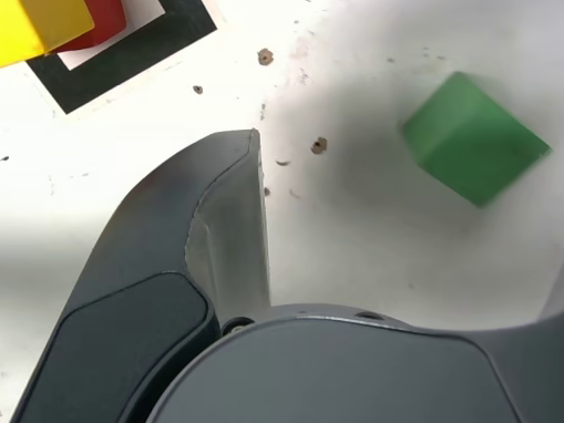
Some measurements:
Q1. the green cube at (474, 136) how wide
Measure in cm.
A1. 5.5

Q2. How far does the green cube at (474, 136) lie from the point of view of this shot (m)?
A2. 0.184

